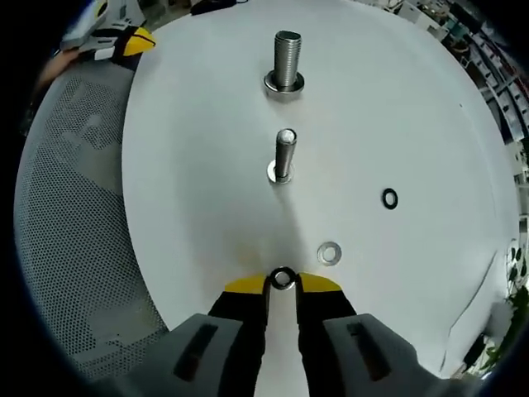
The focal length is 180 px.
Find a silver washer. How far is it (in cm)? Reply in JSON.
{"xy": [329, 251], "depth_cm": 12.6}
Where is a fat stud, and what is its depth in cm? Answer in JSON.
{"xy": [286, 62], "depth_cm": 10.4}
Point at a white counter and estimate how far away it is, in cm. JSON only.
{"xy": [207, 165], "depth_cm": 13.6}
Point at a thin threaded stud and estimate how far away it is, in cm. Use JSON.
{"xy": [284, 155], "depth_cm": 9.0}
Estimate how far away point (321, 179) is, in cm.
13.5
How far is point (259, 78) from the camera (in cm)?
15.1
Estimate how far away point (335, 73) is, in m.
0.155
